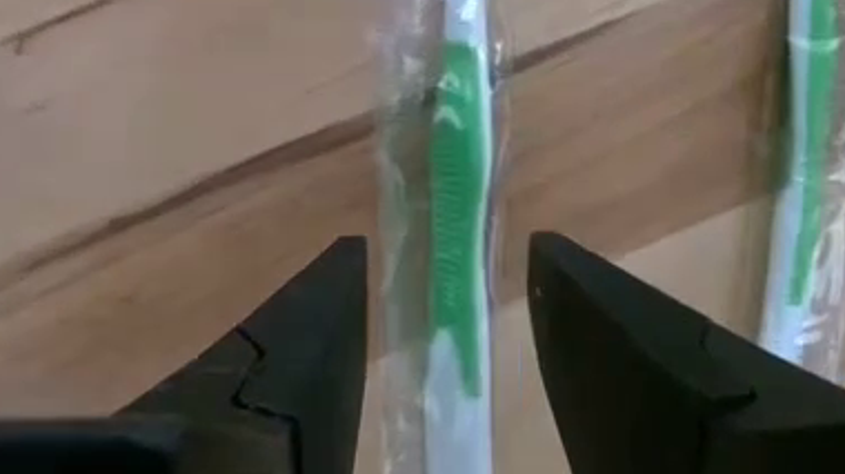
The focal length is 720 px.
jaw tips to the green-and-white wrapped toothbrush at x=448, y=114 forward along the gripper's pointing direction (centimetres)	1.9
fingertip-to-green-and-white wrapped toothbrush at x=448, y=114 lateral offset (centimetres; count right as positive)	-0.1
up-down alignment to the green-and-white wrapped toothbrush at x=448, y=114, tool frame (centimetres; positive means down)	-1.7
